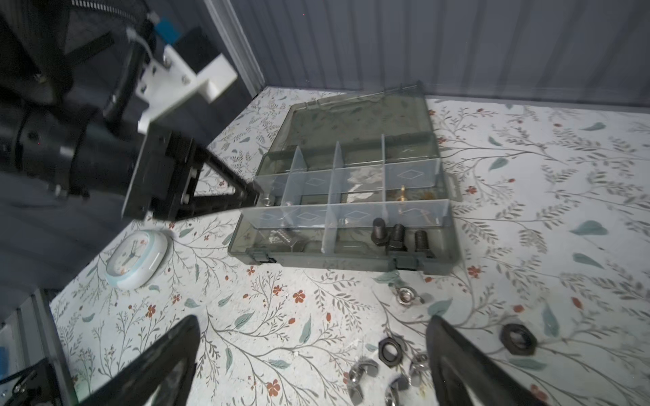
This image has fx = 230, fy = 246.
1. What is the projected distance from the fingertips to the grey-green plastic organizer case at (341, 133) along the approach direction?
16.9 in
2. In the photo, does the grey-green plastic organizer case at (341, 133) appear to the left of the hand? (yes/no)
no
